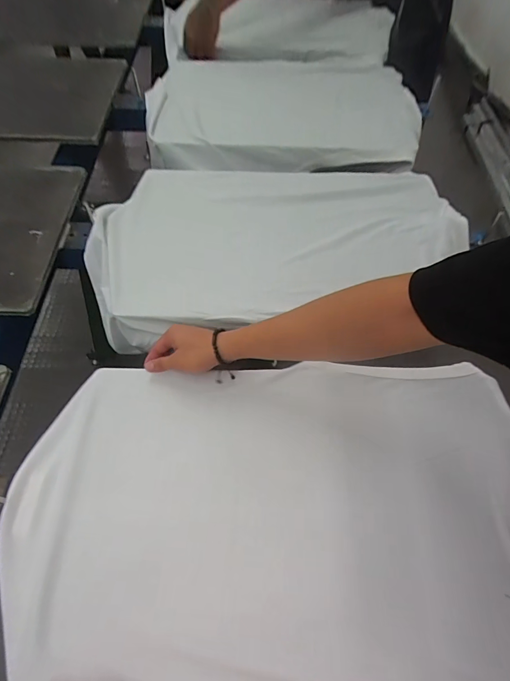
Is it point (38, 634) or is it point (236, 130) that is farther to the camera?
point (236, 130)

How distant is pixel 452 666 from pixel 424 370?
0.38 metres

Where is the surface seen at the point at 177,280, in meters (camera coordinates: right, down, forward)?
(-0.134, -0.091, 0.646)

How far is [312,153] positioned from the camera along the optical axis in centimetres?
90.9

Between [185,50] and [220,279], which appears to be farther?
[185,50]

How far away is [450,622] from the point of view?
1.114 feet

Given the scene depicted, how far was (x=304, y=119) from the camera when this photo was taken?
109.6 cm

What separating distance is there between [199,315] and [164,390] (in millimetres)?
151

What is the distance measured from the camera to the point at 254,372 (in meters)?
0.53

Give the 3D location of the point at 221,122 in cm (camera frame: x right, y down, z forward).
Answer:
(-9.8, -60.5, 119.6)

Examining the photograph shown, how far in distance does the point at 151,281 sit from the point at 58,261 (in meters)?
0.21

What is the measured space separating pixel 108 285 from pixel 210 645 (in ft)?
1.91

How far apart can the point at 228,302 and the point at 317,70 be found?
2.832ft

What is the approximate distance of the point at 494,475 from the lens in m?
0.44

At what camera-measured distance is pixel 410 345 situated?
0.38m

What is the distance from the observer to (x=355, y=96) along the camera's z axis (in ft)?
3.69

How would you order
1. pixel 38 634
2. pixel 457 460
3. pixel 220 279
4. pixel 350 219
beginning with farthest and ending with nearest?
pixel 350 219, pixel 220 279, pixel 457 460, pixel 38 634

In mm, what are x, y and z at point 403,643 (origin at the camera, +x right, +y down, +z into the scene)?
(167, 339, 324)

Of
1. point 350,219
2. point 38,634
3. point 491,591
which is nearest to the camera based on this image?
point 38,634

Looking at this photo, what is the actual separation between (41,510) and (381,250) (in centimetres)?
69.8

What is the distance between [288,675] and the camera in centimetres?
29.2

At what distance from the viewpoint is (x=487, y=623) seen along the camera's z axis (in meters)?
0.34

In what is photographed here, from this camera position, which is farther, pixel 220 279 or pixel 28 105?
pixel 28 105
